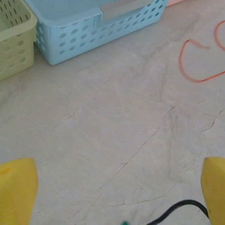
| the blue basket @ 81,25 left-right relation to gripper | Left |
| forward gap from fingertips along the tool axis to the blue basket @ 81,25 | 21.5 centimeters |
